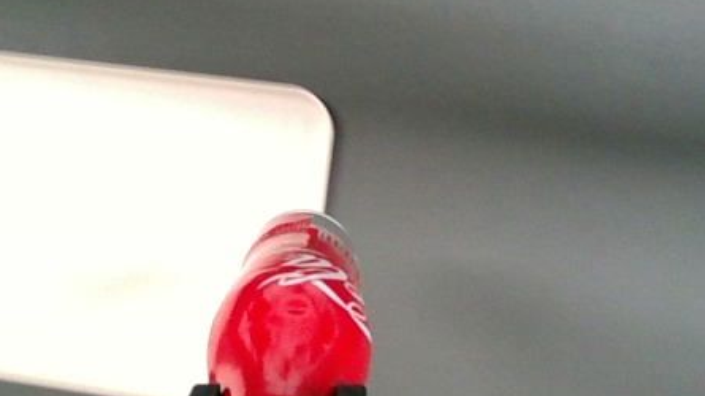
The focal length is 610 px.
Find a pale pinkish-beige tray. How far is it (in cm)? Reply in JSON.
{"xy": [65, 227], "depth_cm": 50.8}
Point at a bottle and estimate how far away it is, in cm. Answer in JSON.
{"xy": [289, 336], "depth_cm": 15.0}
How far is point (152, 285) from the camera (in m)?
0.51
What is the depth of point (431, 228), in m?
0.49
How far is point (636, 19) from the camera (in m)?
0.48
